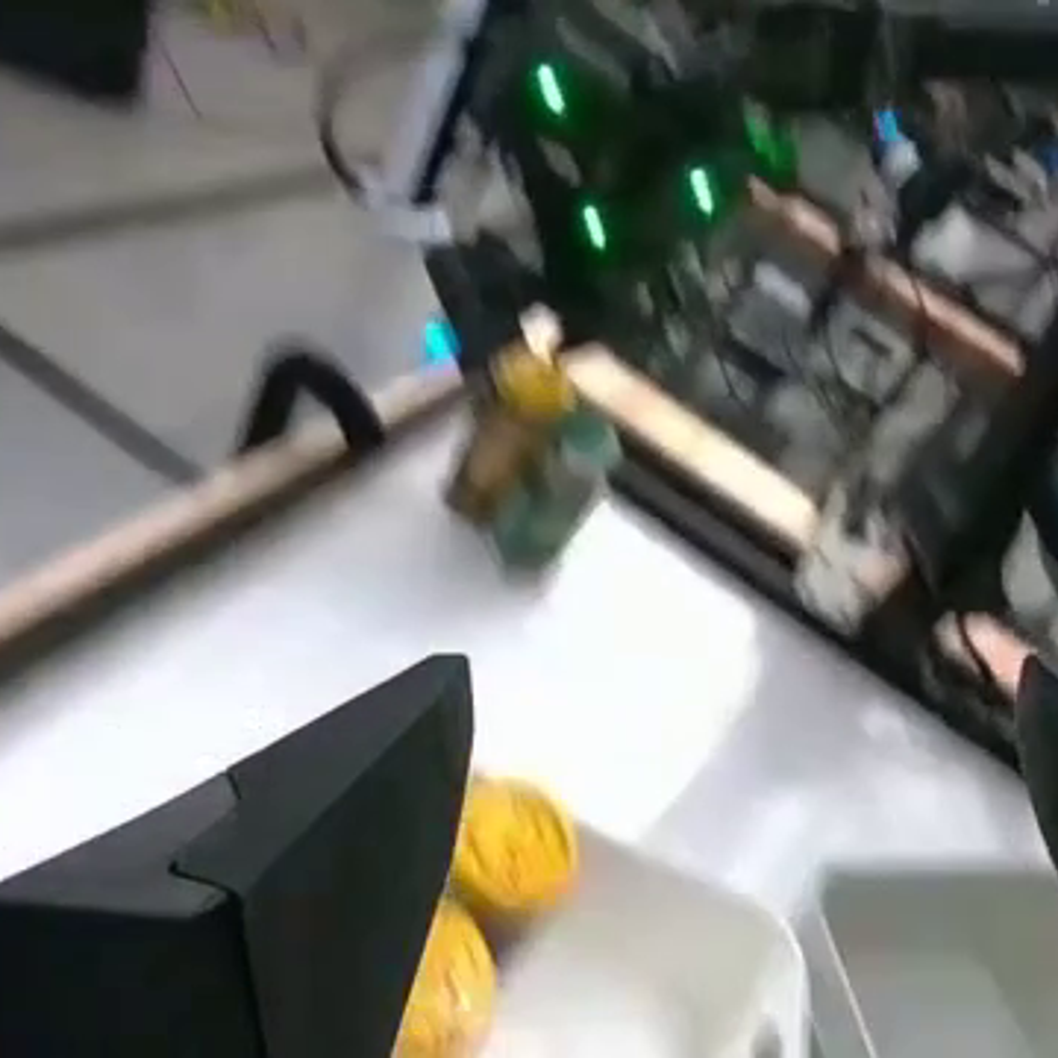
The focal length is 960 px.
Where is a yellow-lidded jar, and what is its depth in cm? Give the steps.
Location: (515, 853)
Endpoints: (515, 780), (515, 924)
Apparent span = 924 - 780 = 144 px
Real span ≈ 5.0 cm
Depth = focal length · real span / apparent span = 960 · 5.0 / 144 = 33.3 cm
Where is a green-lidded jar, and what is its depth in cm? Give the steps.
Location: (548, 509)
Endpoints: (507, 562), (607, 424)
Apparent span = √((607 - 507)² + (562 - 424)²) = 170 px
Real span ≈ 10.8 cm
Depth = focal length · real span / apparent span = 960 · 10.8 / 170 = 61.0 cm
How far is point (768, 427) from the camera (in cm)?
259.3
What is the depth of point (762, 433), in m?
2.56
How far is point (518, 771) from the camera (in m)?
0.50
